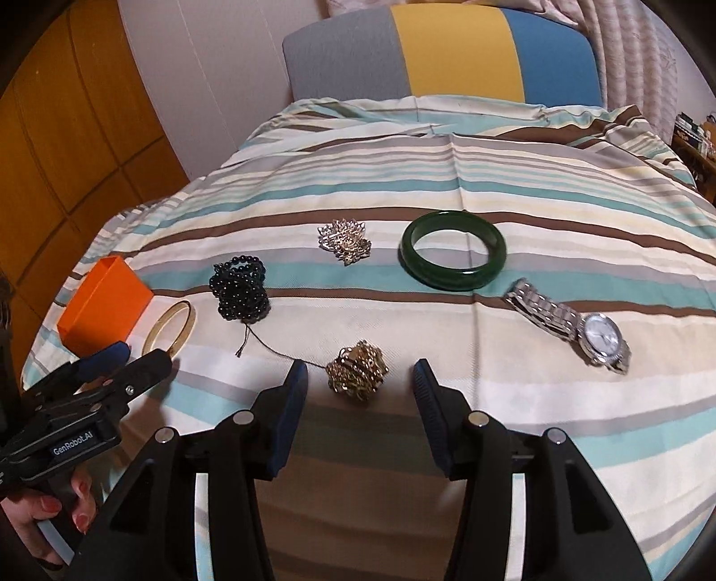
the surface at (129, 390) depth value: 4.0 in.
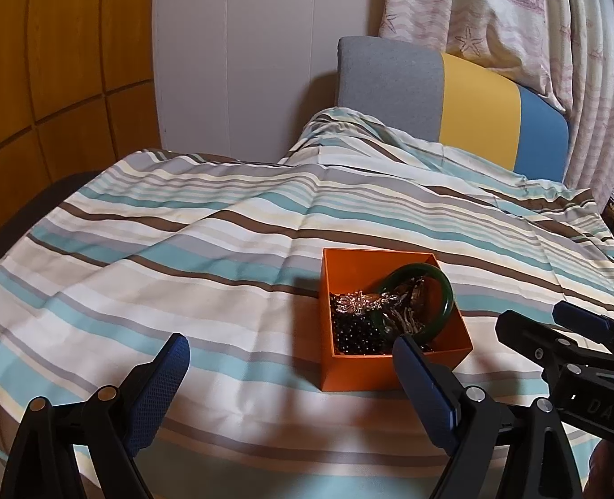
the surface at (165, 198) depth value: 14.8 in.
